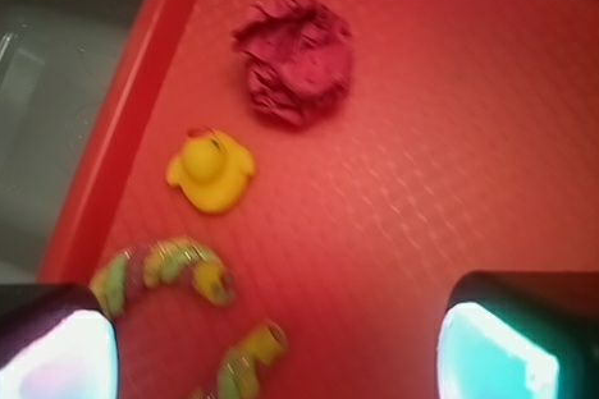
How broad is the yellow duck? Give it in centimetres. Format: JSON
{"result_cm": 3.1}
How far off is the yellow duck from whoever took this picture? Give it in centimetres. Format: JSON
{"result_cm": 17.1}
